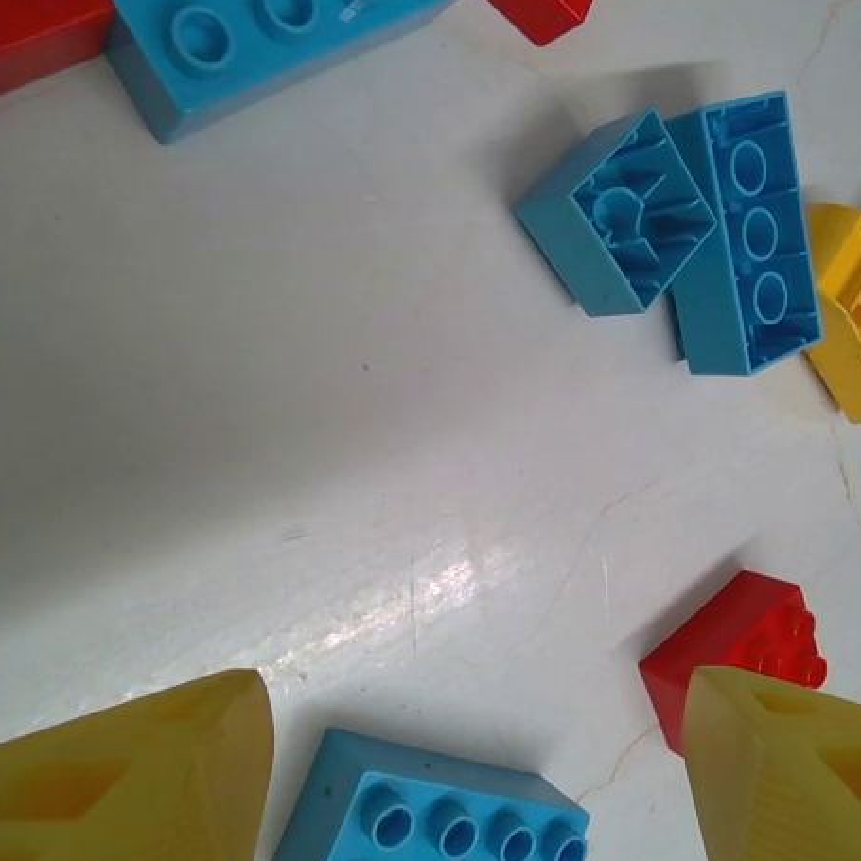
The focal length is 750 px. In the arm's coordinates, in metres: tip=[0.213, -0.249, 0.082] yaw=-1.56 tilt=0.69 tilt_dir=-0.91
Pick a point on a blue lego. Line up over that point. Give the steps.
Blue lego: at (426, 825)
Spot straight below the gripper: (295, 591)
Gap right in the image ≈ 0.019 m
Gap up in the image ≈ -0.047 m
Image right, in the arm's axes = (cos(yaw), sin(yaw)) = (cos(-1.56), sin(-1.56)) = (0.011, -1.000)
Image up, in the arm's axes = (-sin(yaw), cos(yaw)) = (1.000, 0.011)
Move = gap right × image right + gap up × image up = 0.019 × (0.011, -1.000) + (-0.047) × (1.000, 0.011) = (-0.047, -0.020) m
New position = tip + move = (0.213, -0.249) + (-0.047, -0.020) = (0.166, -0.269) m
Distance to move = √((-0.047)² + (-0.020)²) = 0.051 m
Already lined up (within 0.02 m)? 0.051 ≥ 0.02, so no
